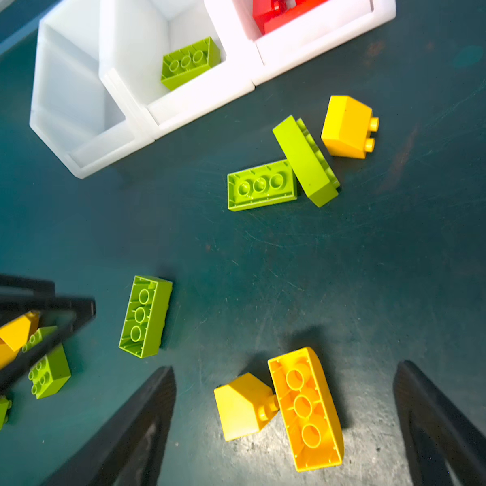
Input: To shift a digital zoom from framing the larger yellow lego seen at (349, 124) to framing the green brick seen at (149, 297), which horizontal direction must the view pan in the image, left or right?
Output: left
Input: If you were moving the larger yellow lego seen at (349, 124) instead, would you move it right or left, as the camera sees it, to put it dead centre?
Output: left
